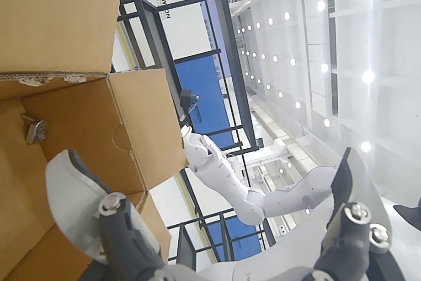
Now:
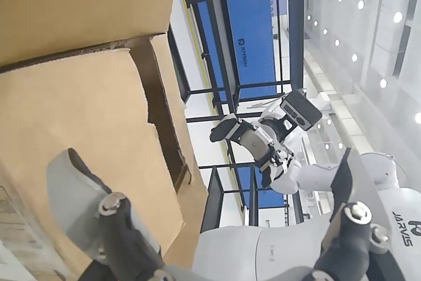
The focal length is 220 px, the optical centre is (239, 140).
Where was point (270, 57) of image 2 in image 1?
[223, 114]
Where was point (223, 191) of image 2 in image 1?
[195, 251]
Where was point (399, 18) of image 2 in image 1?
[326, 68]
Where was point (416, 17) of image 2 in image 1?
[339, 66]
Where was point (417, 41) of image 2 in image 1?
[345, 84]
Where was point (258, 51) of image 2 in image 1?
[211, 107]
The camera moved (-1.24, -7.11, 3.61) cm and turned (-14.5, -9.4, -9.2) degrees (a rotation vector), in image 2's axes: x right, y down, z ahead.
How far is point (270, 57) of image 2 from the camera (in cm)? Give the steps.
In image 1: (223, 114)
Lens distortion: small
Corrected for the turn = (223, 114) rotated by (14.5, 9.4, 9.2) degrees = (269, 55)
Shift in y = 55 - 57 = -2 px, too small to triangulate
Depth by eye: about 299.0 cm
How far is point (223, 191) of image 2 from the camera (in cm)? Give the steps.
In image 1: (195, 251)
Lens distortion: small
Corrected for the turn = (195, 251) rotated by (14.5, 9.4, 9.2) degrees = (223, 182)
Shift in y = 182 - 191 = -9 px, too small to triangulate
Depth by eye: about 198.5 cm
